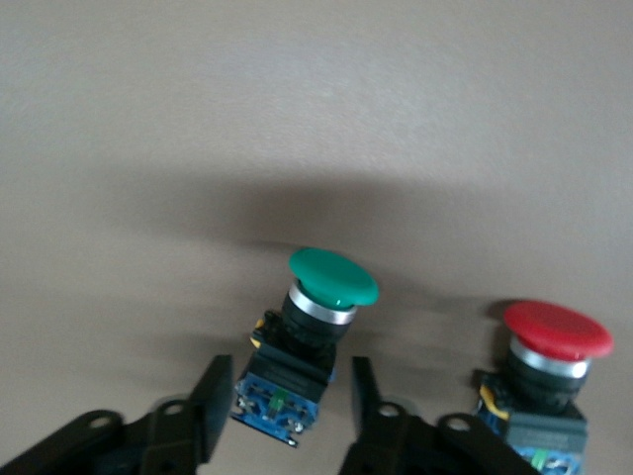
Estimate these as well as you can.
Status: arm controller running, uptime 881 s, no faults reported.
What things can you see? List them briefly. Green button, red button, black gripper fingers, pale surface.
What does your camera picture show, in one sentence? It shows my black gripper fingers at the bottom of the view, near a green and a red push button on a pale surface.
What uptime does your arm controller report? My arm controller reports an uptime of 881 s.
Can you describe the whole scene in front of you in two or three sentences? Two push buttons with domed caps, one green and one red, lie on a plain, pale surface. Each has a silver collar, a black body and a blue base. My black gripper fingers reach in from the bottom edge, and soft shadows fall across the surface.
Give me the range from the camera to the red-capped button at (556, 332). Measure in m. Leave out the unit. 0.15
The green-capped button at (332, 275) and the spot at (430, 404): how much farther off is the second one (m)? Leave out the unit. 0.04
